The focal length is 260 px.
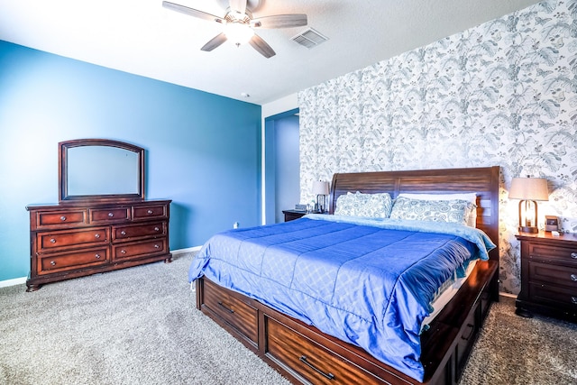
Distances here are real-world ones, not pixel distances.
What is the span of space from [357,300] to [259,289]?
0.75 metres

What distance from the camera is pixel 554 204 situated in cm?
254

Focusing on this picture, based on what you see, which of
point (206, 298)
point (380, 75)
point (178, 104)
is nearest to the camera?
point (206, 298)

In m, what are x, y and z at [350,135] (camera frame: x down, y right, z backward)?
(-0.89, 0.97, -4.13)

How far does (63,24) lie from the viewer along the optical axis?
2.82 metres

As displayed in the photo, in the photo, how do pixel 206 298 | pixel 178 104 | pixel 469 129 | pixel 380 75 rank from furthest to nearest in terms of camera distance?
pixel 178 104 → pixel 380 75 → pixel 469 129 → pixel 206 298

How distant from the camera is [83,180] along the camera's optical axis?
3678mm

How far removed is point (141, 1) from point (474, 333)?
4013 mm

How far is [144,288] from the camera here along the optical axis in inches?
119

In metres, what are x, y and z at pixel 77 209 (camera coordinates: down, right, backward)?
(0.21, -2.62, -3.29)

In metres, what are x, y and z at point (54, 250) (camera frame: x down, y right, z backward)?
(0.69, -2.78, -3.14)

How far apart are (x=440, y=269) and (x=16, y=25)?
15.0 feet

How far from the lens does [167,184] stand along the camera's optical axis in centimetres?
446

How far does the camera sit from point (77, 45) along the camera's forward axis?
3227mm

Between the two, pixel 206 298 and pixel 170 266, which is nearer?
pixel 206 298

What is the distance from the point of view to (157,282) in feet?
10.6

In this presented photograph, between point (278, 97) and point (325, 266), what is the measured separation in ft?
14.6

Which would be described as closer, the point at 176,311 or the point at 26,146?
the point at 176,311

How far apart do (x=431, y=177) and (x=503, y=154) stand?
2.33 ft

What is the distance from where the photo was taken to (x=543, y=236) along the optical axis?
2279mm

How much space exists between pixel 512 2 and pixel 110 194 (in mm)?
5268

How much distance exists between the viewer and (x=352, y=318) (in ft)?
4.38
